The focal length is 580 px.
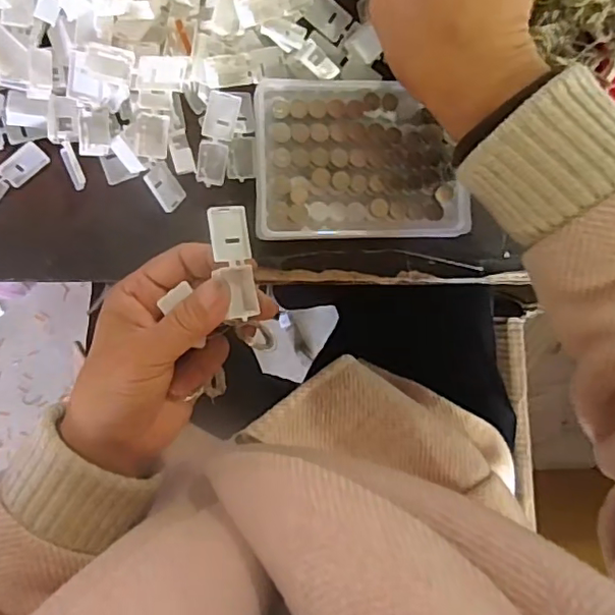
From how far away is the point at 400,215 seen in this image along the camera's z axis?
0.36 m

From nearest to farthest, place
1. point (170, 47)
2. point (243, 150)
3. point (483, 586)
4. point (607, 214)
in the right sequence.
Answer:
point (483, 586) → point (607, 214) → point (170, 47) → point (243, 150)

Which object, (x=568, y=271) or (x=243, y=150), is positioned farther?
(x=243, y=150)

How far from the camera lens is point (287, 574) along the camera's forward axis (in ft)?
0.75

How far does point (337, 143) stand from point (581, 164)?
5.11 inches

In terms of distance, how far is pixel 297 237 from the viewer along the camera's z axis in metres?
0.35

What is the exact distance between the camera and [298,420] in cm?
42.3

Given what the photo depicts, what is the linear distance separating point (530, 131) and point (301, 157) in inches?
4.86

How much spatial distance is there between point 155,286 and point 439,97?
0.18 meters

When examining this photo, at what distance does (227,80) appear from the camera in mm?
337

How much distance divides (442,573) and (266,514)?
0.07 m

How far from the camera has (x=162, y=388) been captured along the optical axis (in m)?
0.29

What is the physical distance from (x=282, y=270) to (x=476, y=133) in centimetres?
14.0

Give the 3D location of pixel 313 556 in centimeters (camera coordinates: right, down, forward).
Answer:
(0.1, 9.1, 22.5)

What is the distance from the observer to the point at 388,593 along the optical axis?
209 millimetres

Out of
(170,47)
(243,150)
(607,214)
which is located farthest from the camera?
(243,150)

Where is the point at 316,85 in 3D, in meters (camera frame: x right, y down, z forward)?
(0.004, -0.136, 0.348)

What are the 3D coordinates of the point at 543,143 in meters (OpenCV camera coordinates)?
(0.106, -0.076, 0.276)

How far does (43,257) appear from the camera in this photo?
1.112 ft

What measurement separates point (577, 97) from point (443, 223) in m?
0.11

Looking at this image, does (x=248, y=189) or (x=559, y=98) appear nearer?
(x=559, y=98)

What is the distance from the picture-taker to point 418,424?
0.44 m

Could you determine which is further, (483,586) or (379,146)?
(379,146)
